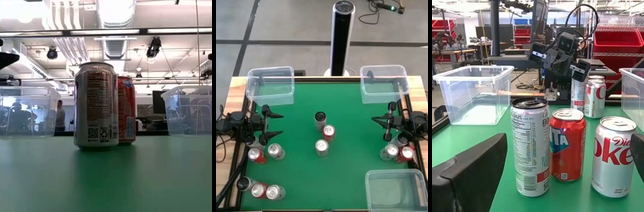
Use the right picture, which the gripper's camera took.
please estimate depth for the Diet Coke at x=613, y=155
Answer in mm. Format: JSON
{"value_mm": 278}
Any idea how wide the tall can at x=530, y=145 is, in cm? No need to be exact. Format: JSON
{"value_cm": 5}
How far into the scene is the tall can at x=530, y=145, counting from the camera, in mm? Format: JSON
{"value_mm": 272}
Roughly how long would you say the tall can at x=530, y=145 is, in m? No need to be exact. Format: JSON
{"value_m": 0.16}
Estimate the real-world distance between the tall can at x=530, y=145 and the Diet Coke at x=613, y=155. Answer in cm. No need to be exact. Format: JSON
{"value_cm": 12}
